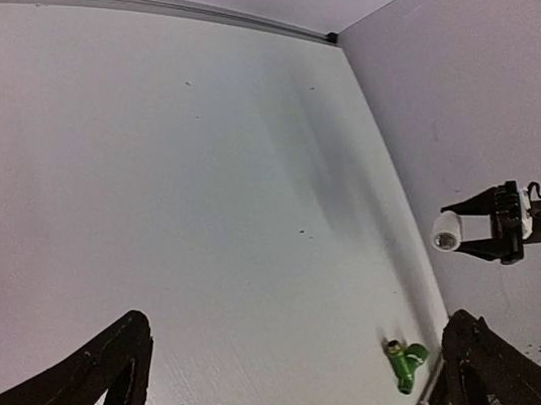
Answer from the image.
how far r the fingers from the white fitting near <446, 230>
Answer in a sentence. Measured at the fingertips, my distance to the white fitting near <446, 230> is 34.3 cm.
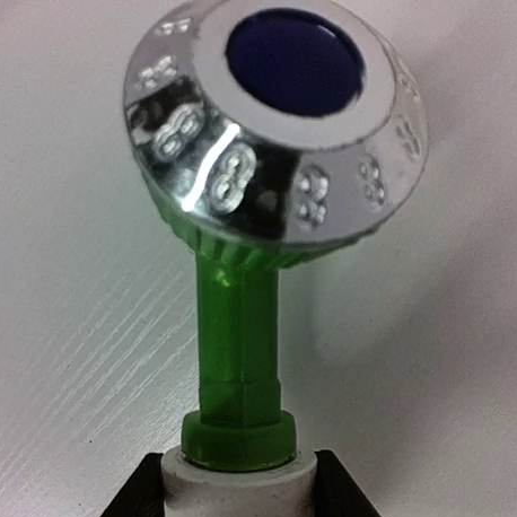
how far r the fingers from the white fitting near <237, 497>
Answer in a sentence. Measured at the fingertips, my distance to the white fitting near <237, 497> is 2.4 cm.
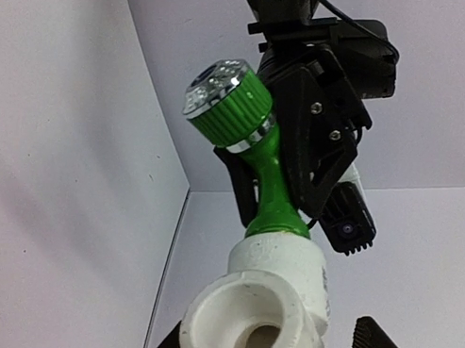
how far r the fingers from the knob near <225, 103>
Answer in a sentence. Measured at the fingertips, my distance to the knob near <225, 103> is 9.1 cm.
